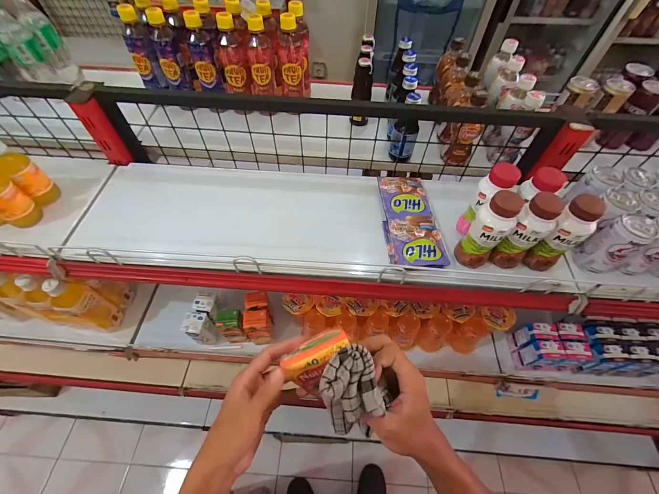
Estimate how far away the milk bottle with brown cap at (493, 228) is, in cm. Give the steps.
Endpoints: (517, 193), (459, 263)
True size ≈ 13.7 cm
Apparent size = √((517 - 459)² + (263 - 193)²) = 91 px
Focal length ≈ 300 px
Distance from the camera = focal length × true size / apparent size = 300 × 13.7 / 91 = 45.2 cm
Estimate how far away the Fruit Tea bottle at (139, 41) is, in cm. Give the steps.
Endpoints: (123, 3), (155, 89)
True size ≈ 20.3 cm
Apparent size = √((155 - 123)² + (89 - 3)²) = 92 px
Distance from the camera = focal length × true size / apparent size = 300 × 20.3 / 92 = 66.2 cm
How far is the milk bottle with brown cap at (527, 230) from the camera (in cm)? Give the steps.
Endpoints: (553, 193), (502, 268)
True size ≈ 13.8 cm
Apparent size = √((553 - 502)² + (268 - 193)²) = 91 px
Distance from the camera = focal length × true size / apparent size = 300 × 13.8 / 91 = 45.5 cm
